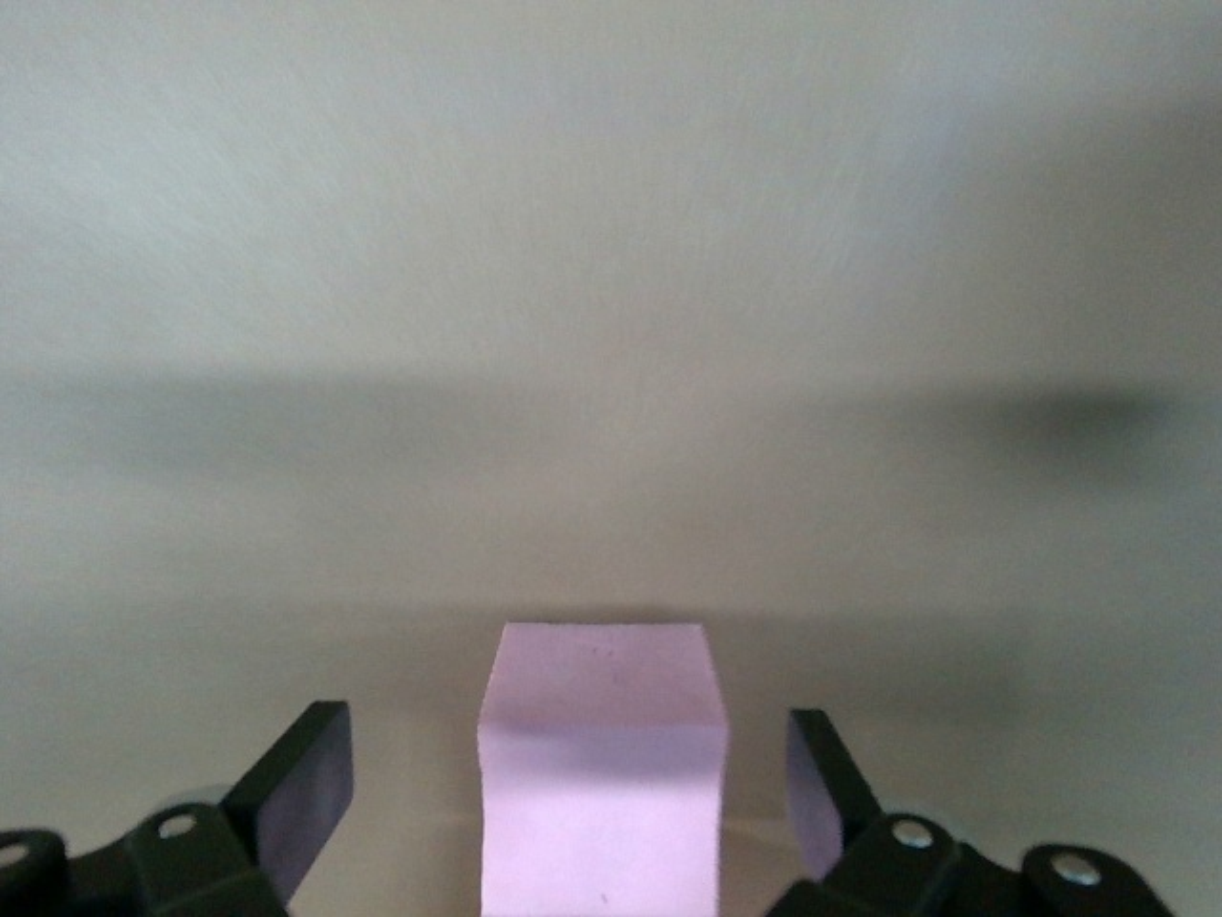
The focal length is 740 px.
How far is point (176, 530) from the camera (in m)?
0.234
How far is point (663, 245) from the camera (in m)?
0.214
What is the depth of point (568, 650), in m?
0.218
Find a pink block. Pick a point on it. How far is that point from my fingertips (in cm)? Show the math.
Where the fingertips would meet: at (570, 746), depth ≈ 16.4 cm
Pink block: at (604, 734), depth ≈ 18.4 cm
Forward = object depth − fingertip depth = 18.4 − 16.4 = 2.0 cm
Right of the fingertips ≈ 0.7 cm
Down from the fingertips ≈ 0.5 cm
Straight-line distance = √(forward² + right² + down²) = √(2.0² + 0.7² + 0.5²) = 2.2 cm
